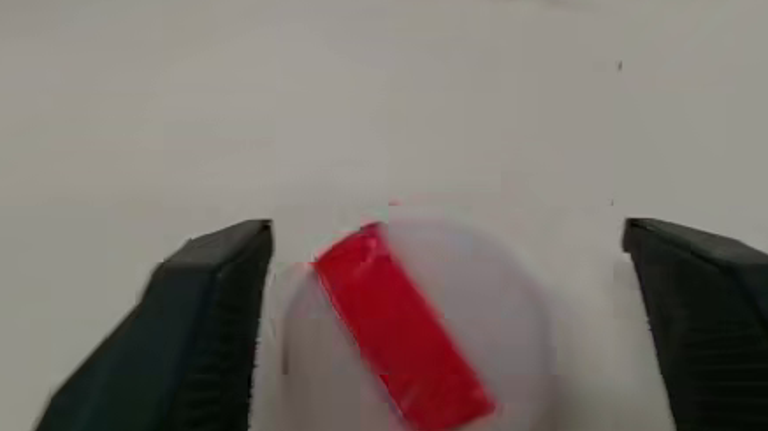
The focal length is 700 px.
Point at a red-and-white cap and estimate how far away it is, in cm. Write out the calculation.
Location: (415, 363)
Opposite edges: (283, 371), (552, 371)
Size in pixels = 552 − 283 = 269 px
True size ≈ 3.6 cm
Depth = focal length × true size / size in pixels = 700 × 3.6 / 269 = 9.4 cm
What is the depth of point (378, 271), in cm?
9.3
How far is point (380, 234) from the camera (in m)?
0.100
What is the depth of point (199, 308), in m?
0.070
